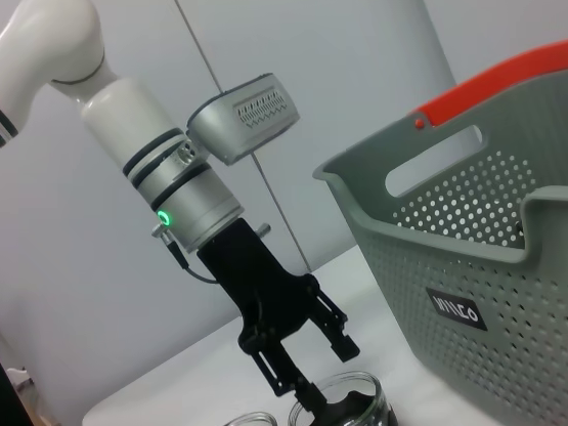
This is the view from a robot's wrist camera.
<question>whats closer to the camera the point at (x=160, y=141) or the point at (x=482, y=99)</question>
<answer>the point at (x=160, y=141)</answer>
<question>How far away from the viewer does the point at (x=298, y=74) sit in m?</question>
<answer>roughly 0.883 metres</answer>
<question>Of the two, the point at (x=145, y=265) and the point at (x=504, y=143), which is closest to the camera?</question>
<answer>the point at (x=504, y=143)</answer>
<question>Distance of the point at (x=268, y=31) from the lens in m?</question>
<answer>roughly 0.863 metres</answer>
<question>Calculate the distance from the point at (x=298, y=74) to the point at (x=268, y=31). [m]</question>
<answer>roughly 0.072 metres</answer>
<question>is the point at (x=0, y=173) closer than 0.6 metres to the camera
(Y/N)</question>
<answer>N</answer>
